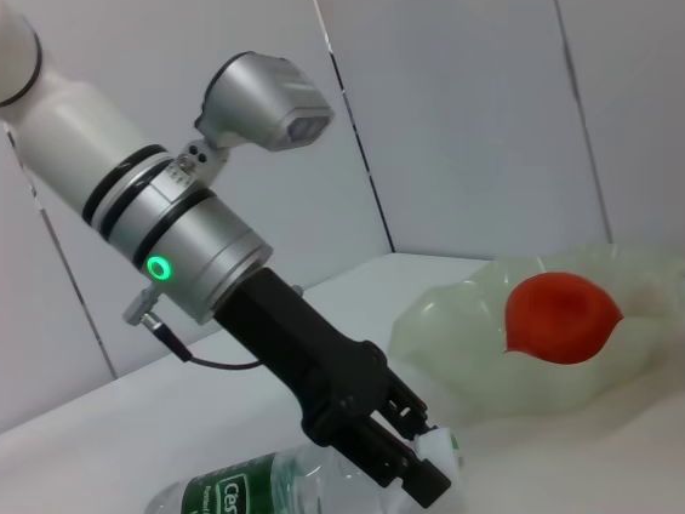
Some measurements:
* **the surface at (x=61, y=352) range from camera:** 86 centimeters
* **farthest of the surface at (x=601, y=307) and the surface at (x=558, y=190):** the surface at (x=558, y=190)
* **closer one (the surface at (x=108, y=132), the surface at (x=548, y=209)):** the surface at (x=108, y=132)
